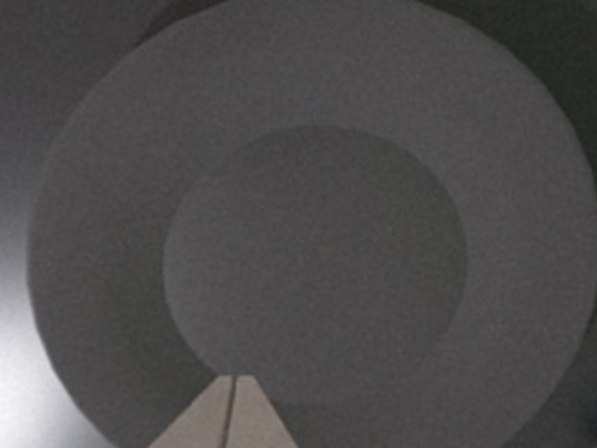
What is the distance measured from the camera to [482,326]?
0.250 metres

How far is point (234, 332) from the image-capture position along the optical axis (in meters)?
0.250

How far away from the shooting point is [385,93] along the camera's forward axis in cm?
20.8

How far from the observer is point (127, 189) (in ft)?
0.710

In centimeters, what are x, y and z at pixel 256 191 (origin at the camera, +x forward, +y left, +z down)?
(22.6, 1.9, -1.5)

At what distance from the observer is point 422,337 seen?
0.838ft

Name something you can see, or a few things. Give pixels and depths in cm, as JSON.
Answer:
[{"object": "plate", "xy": [319, 236], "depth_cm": 23.5}]

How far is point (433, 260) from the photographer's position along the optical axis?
0.241m

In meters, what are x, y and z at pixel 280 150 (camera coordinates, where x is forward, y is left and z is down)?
(0.221, 0.008, -0.032)

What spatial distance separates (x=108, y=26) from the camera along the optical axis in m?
0.205

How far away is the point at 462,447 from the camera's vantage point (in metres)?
0.260
